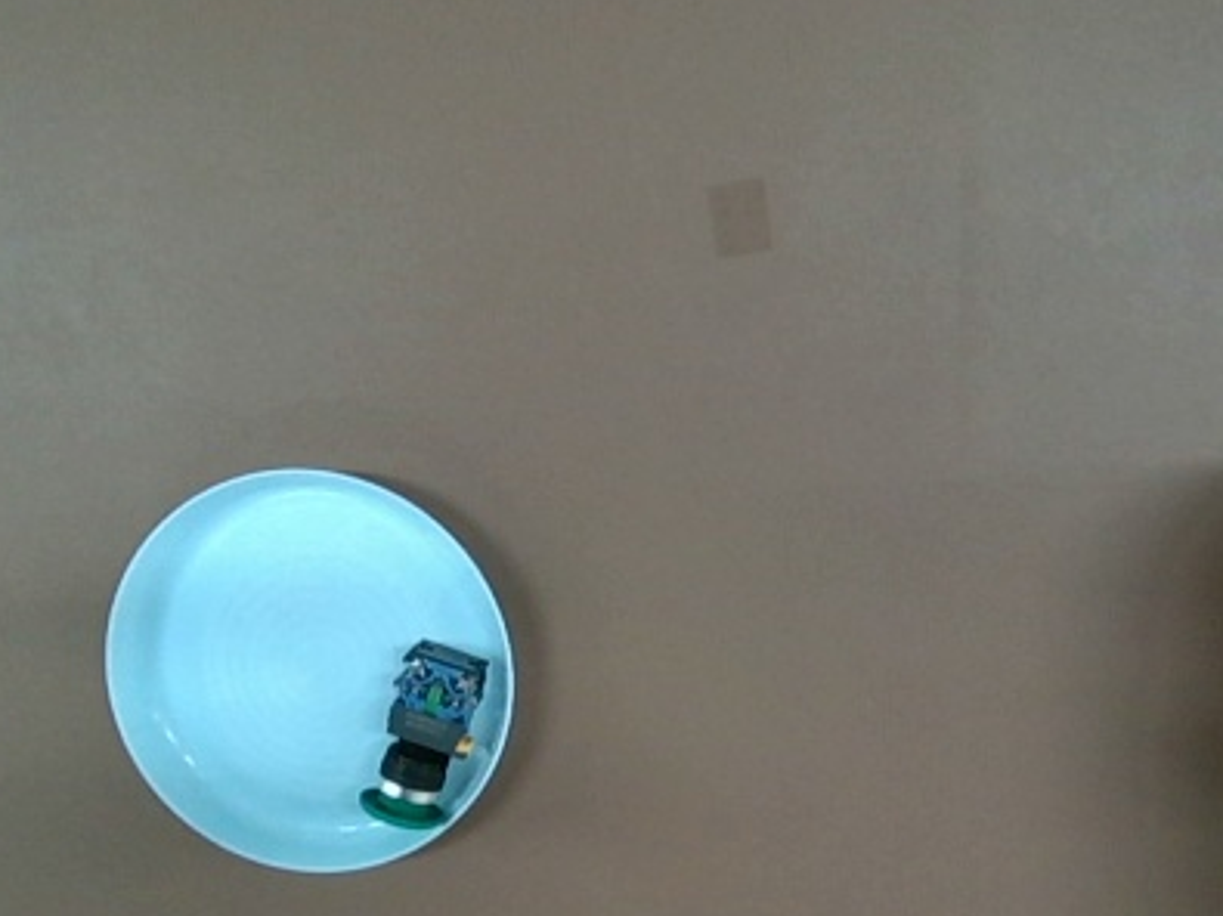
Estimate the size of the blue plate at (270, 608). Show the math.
True size ≈ 18.4 cm
Edge pixels: (106, 671), (512, 671)
Size in pixels = 512 − 106 = 406 px
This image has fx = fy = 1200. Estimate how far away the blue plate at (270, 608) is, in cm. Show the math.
Distance from the camera = focal length × true size / size in pixels = 1200 × 18.4 / 406 = 54.4 cm
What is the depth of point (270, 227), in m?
0.516
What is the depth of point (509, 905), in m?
0.568
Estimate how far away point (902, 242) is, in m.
0.504
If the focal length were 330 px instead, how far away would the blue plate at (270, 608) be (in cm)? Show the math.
Distance from the camera = focal length × true size / size in pixels = 330 × 18.4 / 406 = 15.0 cm
